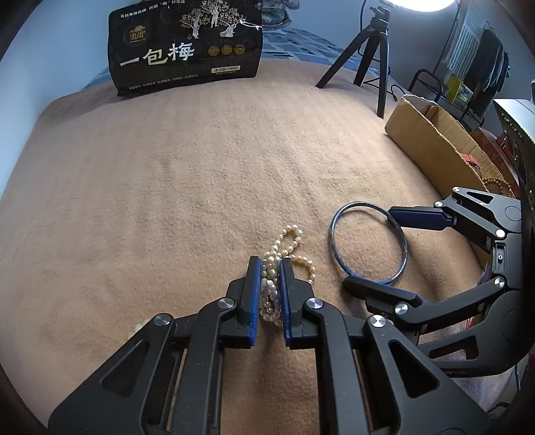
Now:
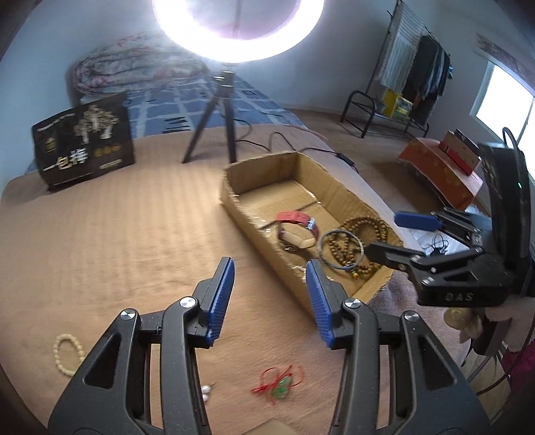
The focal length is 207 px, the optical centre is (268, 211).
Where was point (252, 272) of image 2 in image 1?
hidden
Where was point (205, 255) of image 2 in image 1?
[398, 183]
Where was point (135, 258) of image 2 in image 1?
[312, 173]
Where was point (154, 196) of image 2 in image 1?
[306, 108]
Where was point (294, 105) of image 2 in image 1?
hidden
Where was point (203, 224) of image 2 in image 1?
[381, 149]
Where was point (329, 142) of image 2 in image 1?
hidden
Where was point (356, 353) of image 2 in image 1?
on the gripper
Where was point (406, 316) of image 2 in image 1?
on the gripper
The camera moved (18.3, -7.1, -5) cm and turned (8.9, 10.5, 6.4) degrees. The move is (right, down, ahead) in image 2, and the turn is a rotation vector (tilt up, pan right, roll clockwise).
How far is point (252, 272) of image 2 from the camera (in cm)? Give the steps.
In image 1: hidden, so can't triangulate
Estimated depth ≈ 25.9 cm
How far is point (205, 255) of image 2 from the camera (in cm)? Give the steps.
In image 1: (398, 183)
Lens distortion: too large to triangulate
Estimated depth ≈ 26.1 cm
